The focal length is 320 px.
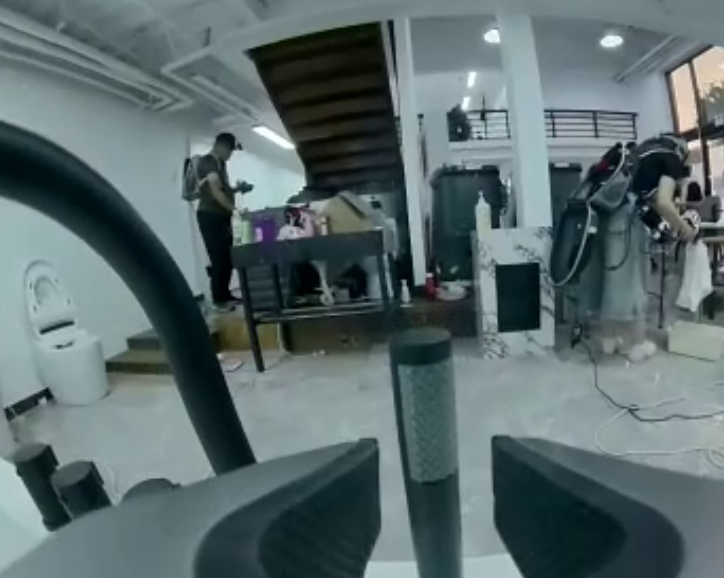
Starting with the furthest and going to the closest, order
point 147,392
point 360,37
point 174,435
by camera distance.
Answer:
point 360,37, point 147,392, point 174,435

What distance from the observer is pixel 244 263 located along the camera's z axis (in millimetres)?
1995

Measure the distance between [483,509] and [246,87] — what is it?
4279 millimetres

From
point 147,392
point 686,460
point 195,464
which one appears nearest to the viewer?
point 686,460

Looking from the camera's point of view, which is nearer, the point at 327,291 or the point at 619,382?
the point at 619,382

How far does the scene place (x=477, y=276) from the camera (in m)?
1.83

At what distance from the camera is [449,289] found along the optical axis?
2309mm

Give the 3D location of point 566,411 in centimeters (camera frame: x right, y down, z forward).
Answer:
(84.9, 53.8, 112.2)

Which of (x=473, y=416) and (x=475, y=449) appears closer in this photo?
(x=475, y=449)

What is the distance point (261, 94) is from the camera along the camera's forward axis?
3.59m

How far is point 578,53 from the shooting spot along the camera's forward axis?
4.37m

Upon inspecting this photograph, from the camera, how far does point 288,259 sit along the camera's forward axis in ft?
6.37

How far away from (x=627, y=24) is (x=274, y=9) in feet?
9.74

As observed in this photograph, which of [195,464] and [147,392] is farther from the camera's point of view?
[147,392]

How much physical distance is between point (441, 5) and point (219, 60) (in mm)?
1980

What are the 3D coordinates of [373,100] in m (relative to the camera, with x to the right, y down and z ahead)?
(0.057, -1.959, 3.057)

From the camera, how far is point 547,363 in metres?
1.57

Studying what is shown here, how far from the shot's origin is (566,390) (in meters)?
1.27

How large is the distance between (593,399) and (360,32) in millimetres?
3221

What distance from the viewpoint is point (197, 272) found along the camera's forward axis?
3828mm

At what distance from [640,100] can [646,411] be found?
25.463 feet

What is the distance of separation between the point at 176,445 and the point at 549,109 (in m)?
7.82

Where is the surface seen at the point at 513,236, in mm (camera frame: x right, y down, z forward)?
(847, -307, 1648)
